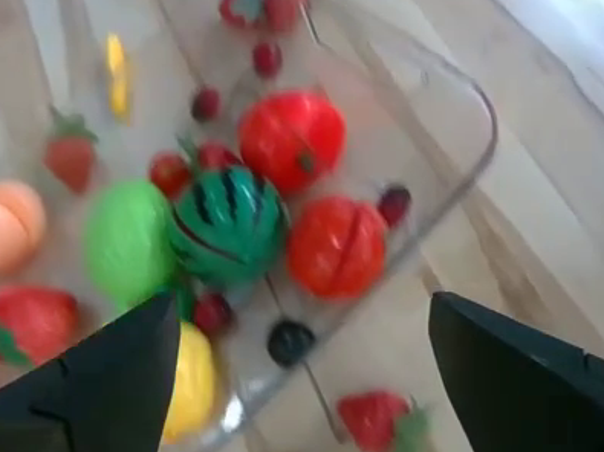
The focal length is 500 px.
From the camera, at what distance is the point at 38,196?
1.040ft

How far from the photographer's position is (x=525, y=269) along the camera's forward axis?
28.3cm

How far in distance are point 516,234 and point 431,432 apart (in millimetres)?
121

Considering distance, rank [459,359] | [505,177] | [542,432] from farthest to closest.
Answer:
[505,177] → [459,359] → [542,432]

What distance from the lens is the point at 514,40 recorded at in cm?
34.5

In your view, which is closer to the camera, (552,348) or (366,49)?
(552,348)

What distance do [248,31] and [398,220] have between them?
0.605 feet

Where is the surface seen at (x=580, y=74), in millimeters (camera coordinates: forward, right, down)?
(331, 179, -98)

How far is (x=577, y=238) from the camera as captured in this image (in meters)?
0.288

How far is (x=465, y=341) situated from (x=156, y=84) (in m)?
0.311

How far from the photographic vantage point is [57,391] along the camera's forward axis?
61mm

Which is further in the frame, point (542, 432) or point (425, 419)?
point (425, 419)

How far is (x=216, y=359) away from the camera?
271 millimetres

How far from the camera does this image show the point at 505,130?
1.043 ft

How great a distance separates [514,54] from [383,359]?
22.3cm

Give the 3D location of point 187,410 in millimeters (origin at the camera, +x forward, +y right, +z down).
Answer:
(224, -53, 84)

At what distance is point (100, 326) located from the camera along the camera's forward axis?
28.1 centimetres
